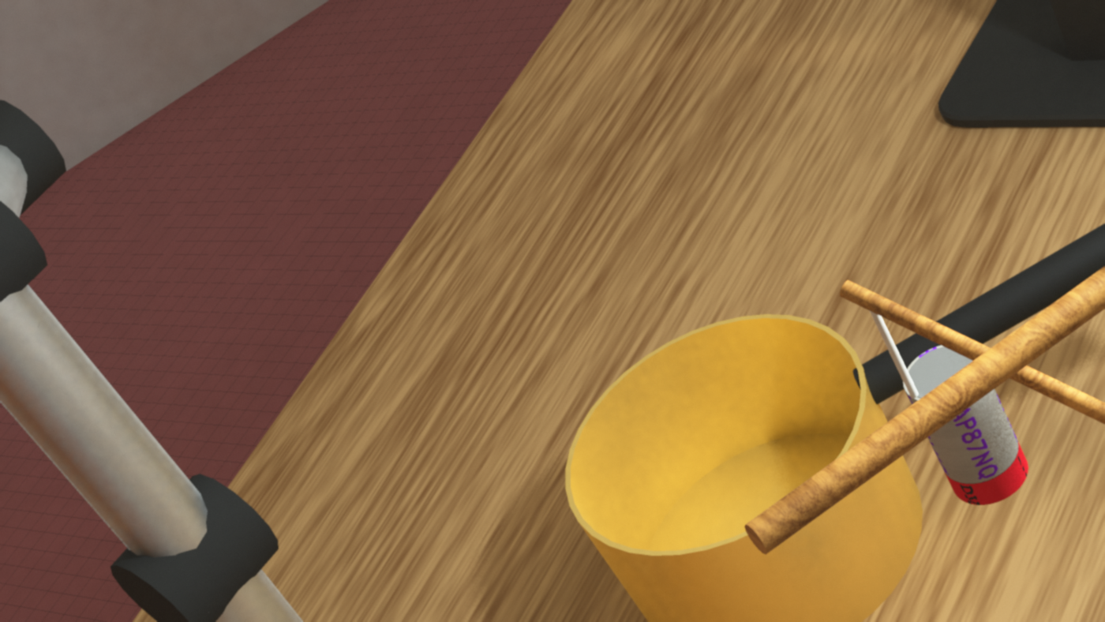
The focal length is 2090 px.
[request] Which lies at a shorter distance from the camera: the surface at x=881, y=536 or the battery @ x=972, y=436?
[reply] the battery @ x=972, y=436
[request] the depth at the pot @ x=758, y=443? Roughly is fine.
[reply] 1.2 m
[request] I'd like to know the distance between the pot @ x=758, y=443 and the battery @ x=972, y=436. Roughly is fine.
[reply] 0.5 m
